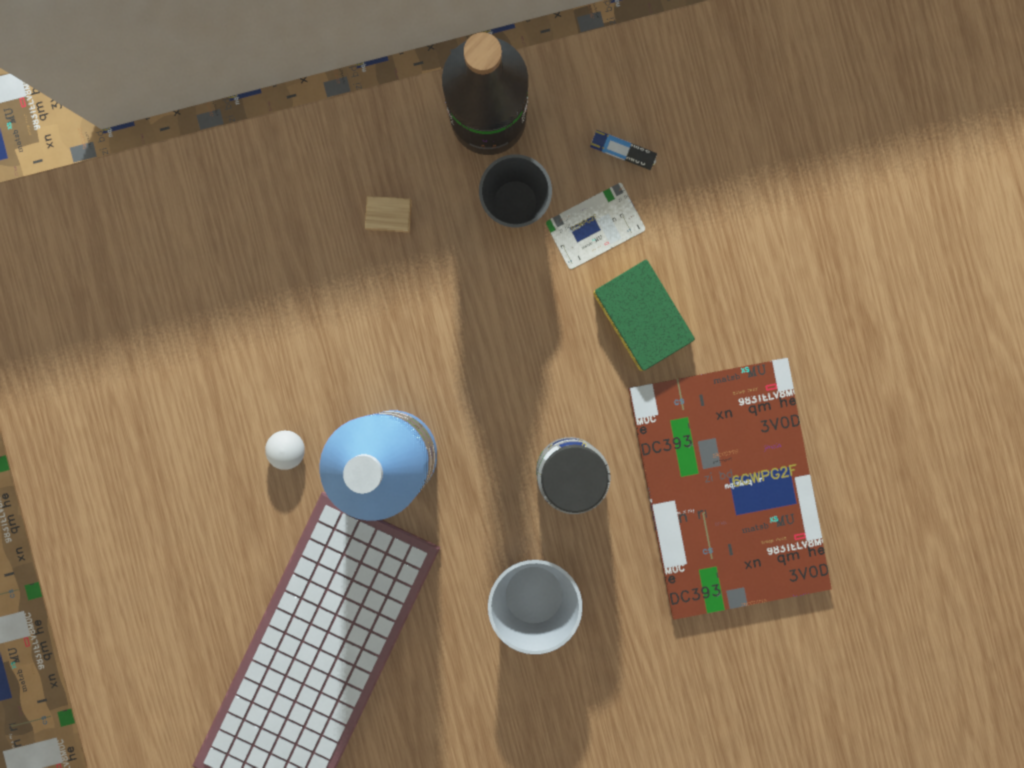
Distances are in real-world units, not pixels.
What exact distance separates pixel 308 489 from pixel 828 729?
57.3 centimetres

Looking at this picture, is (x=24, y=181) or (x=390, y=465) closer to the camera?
(x=390, y=465)

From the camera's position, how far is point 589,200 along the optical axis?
4.900 feet

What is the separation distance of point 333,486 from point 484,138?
367 millimetres

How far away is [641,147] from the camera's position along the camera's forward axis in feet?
4.858

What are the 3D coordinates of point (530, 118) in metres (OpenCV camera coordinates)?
(0.018, -0.265, 1.494)

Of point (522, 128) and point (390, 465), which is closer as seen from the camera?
point (390, 465)

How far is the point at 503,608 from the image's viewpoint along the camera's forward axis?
4.823 ft

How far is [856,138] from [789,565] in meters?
0.431

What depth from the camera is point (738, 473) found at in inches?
58.34

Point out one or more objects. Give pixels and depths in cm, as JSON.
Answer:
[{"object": "bottle", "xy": [377, 464], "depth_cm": 118.4}, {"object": "book", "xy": [730, 488], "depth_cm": 148.2}]

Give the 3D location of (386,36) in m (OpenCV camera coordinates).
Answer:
(-0.184, -0.510, 2.194)

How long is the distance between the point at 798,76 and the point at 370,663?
722mm

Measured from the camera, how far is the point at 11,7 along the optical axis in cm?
164.4

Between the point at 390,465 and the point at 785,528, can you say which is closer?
the point at 390,465

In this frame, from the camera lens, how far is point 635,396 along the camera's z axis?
1.482 m

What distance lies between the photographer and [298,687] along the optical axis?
147.9 cm

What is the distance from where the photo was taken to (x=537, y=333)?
1495mm
